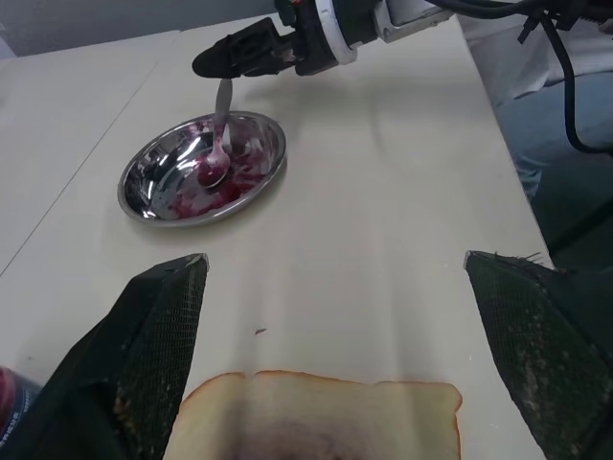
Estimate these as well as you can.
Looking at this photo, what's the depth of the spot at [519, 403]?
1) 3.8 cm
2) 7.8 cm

2

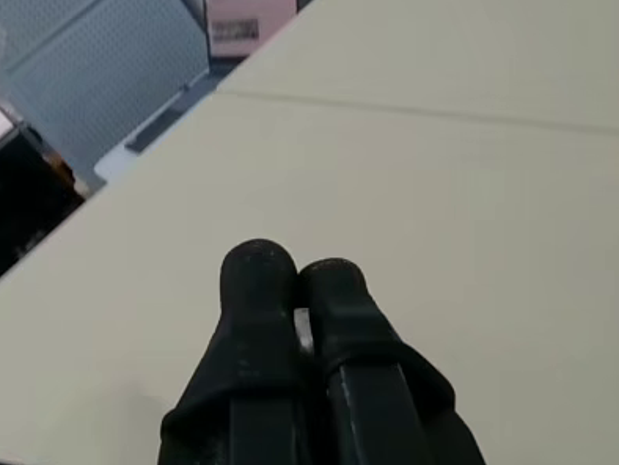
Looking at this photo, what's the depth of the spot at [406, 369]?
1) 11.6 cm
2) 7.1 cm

2

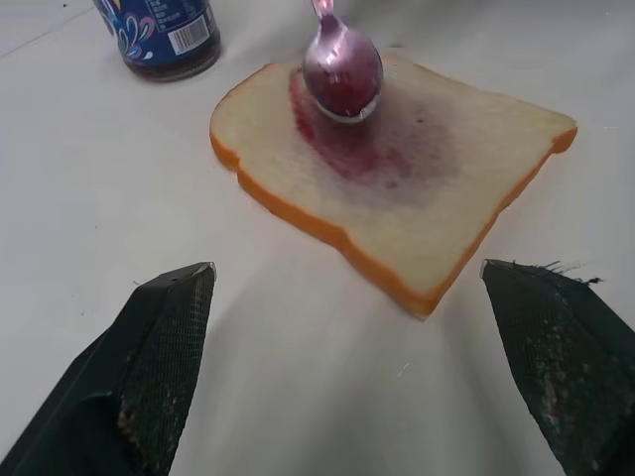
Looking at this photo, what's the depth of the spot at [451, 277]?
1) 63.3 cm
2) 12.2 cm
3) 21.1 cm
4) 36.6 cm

2

